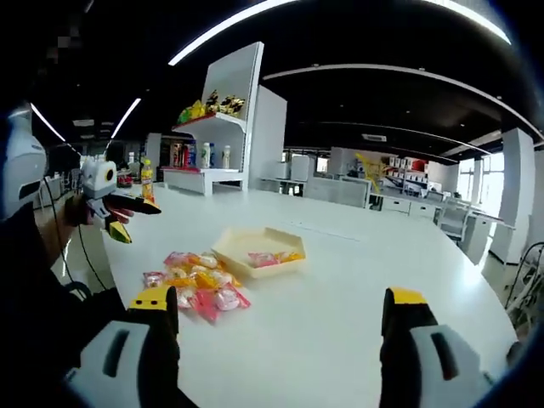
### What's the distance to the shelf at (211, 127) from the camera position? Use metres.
1.247

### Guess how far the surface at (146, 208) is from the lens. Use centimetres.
31.2

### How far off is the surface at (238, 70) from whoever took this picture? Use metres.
1.194

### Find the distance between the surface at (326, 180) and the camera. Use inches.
49.6

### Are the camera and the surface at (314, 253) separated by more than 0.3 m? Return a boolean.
true

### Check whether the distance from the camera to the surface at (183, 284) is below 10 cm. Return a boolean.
false

